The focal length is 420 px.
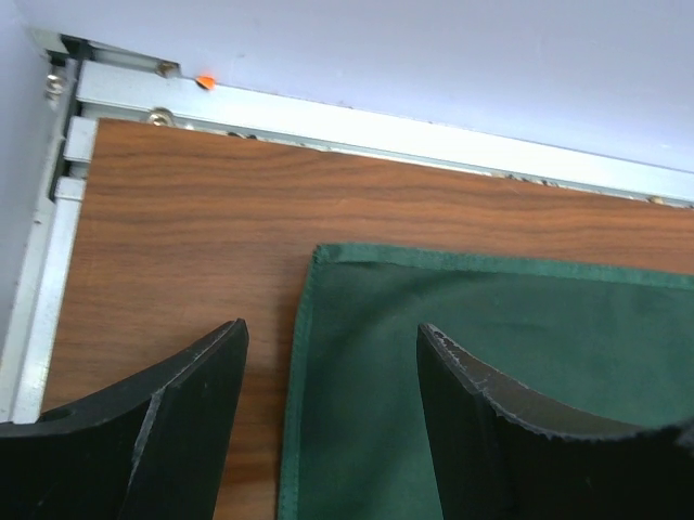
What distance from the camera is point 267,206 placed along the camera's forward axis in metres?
0.183

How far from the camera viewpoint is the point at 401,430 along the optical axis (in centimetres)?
17.6

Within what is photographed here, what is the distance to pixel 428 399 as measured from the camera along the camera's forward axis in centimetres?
12.6

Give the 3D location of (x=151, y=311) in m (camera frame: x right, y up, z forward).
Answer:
(-0.078, -0.018, 0.161)

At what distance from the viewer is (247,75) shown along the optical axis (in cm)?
20.5

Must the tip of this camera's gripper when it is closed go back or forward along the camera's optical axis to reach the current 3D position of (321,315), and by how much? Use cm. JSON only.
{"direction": "forward", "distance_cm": 2.9}

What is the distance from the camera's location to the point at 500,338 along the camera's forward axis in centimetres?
19.8

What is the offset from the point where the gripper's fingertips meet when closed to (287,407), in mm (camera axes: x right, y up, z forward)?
(-18, -32, 17)

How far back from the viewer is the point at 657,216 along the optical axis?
0.803ft

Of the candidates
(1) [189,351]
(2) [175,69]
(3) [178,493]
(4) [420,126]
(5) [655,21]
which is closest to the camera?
(3) [178,493]

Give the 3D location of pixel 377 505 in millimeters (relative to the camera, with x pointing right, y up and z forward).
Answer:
(9, -96, 167)

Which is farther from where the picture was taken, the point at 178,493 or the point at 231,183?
the point at 231,183

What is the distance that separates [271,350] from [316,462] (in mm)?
47

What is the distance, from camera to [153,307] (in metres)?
0.162

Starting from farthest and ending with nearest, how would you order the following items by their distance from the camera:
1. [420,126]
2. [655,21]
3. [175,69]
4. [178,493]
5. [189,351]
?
1. [420,126]
2. [175,69]
3. [655,21]
4. [189,351]
5. [178,493]

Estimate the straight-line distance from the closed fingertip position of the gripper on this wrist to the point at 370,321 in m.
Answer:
0.038

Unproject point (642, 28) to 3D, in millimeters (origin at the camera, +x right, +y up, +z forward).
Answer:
(122, 99, 177)

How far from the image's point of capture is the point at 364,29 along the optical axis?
0.179 metres

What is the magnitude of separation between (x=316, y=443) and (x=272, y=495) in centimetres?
2.4

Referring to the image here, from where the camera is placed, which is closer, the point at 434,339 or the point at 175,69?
the point at 434,339

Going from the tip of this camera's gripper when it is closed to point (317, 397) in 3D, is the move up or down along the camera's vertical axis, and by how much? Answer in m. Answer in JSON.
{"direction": "down", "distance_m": 0.029}

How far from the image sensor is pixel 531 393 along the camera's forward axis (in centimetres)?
8.8

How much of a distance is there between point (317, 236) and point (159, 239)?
0.064 meters

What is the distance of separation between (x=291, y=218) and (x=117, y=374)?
9.0cm

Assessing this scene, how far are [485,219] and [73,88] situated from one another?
0.203 metres

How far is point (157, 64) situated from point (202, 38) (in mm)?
34
